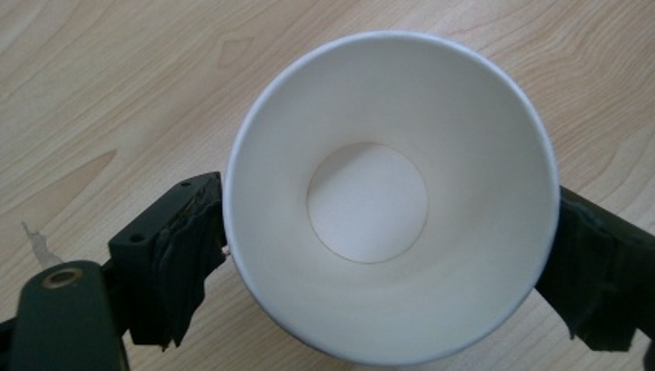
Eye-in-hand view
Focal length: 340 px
- viewer distance to the surface at (614,356): 5.6 in
- camera range to the cup seen at (391,192): 5.9 in
- estimated depth of the surface at (274,144): 3.3 in
- Distance (the cup seen at (391,192), the surface at (468,91)): 3.1 in
